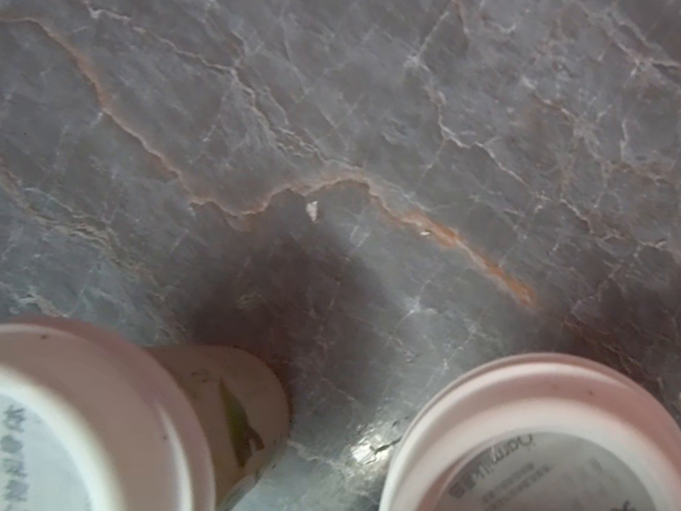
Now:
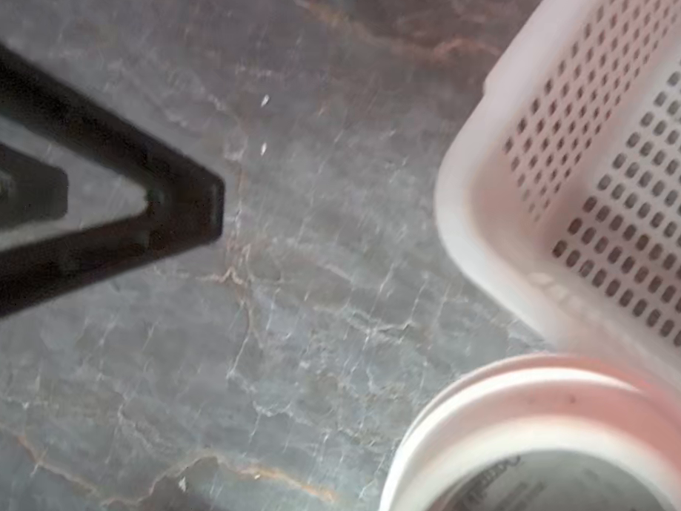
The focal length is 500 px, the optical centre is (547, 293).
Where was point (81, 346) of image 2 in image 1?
out of view
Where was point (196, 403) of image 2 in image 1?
[351, 90]
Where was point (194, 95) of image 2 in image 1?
out of view
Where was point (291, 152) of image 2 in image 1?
out of view
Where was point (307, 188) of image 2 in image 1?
out of view
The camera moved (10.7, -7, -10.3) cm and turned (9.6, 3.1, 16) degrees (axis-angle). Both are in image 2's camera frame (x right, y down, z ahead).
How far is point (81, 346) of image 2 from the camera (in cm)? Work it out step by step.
Match in image 1: out of view, so can't triangulate
Estimated depth ≈ 27.9 cm
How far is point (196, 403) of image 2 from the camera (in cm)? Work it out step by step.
Match in image 1: (351, 90)
Lens distortion: small, but non-square pixels can throw off triangulation
Estimated depth ≈ 27.7 cm
